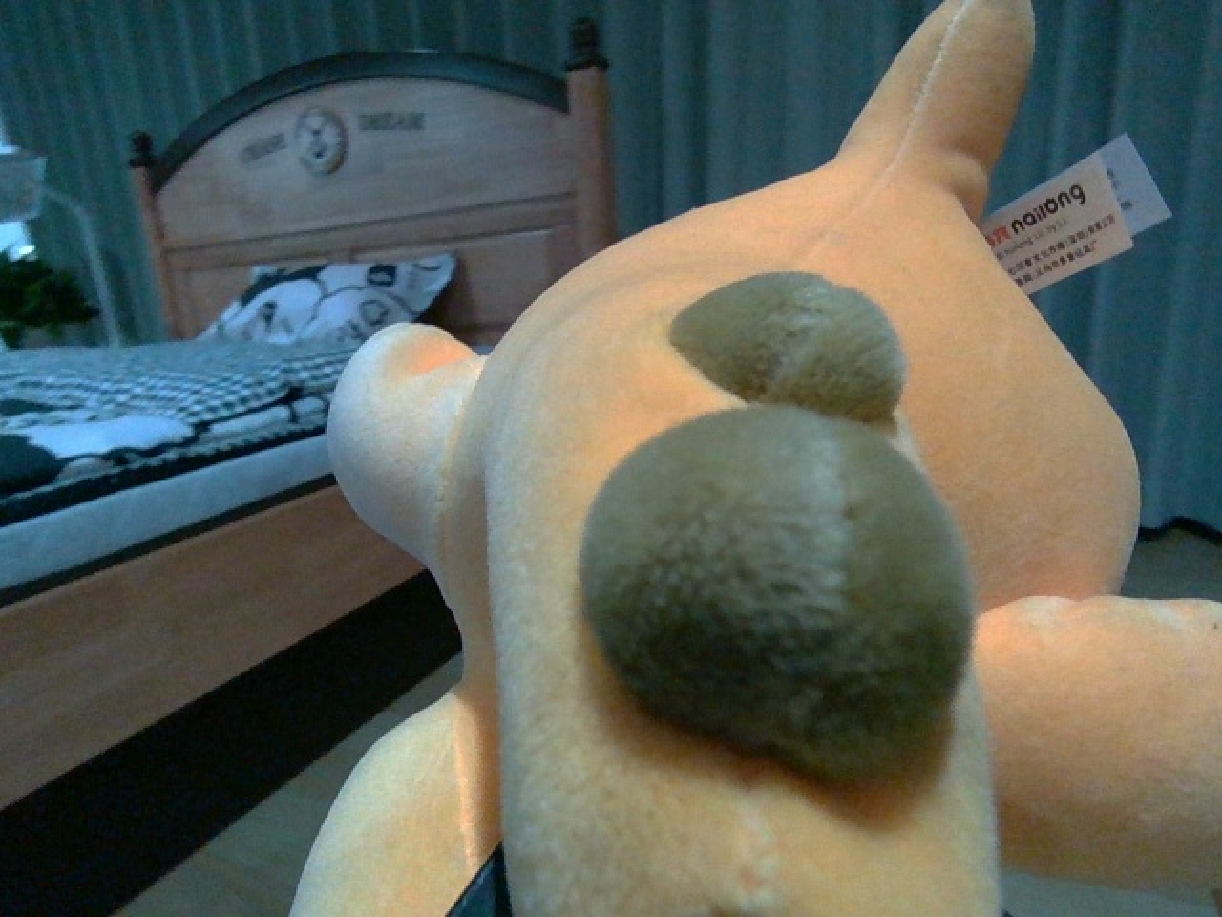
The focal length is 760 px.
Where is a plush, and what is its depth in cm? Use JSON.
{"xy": [770, 516], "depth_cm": 5.3}
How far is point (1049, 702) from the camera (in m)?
0.10
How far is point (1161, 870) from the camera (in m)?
0.10
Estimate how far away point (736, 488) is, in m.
0.06
